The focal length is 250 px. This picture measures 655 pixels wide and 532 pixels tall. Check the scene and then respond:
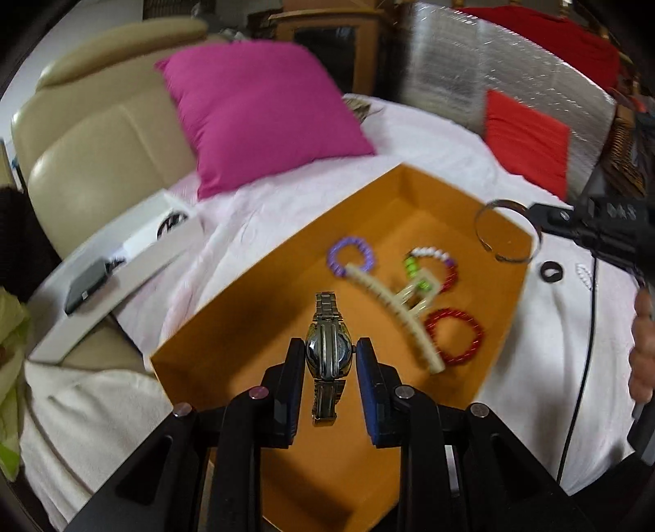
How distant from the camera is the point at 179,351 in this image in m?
0.177

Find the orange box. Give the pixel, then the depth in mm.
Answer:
[414, 192], 319 mm

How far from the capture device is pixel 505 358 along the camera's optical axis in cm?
19.9

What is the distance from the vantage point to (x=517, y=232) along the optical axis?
0.235 meters

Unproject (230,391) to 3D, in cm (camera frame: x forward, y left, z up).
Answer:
(19.1, 8.3, -9.6)

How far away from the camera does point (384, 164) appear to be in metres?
0.467

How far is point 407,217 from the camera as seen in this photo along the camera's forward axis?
315 millimetres

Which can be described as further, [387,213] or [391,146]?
[391,146]

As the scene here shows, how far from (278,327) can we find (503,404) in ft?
0.763

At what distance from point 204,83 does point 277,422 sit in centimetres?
48.5

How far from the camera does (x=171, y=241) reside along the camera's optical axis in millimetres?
270

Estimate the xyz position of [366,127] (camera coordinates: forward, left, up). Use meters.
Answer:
(0.578, -0.107, 0.410)

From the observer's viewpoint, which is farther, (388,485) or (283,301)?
(283,301)

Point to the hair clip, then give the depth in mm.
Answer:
(391, 305), 211 mm

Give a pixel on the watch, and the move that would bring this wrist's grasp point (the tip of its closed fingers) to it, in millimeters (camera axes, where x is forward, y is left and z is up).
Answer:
(328, 350), offset (-18, -1, 3)

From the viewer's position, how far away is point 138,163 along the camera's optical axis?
30.9cm

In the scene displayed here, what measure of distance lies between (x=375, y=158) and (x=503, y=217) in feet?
1.096

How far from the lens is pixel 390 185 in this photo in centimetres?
30.3

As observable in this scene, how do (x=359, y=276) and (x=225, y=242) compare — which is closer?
(x=359, y=276)

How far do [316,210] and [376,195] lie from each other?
0.309 feet
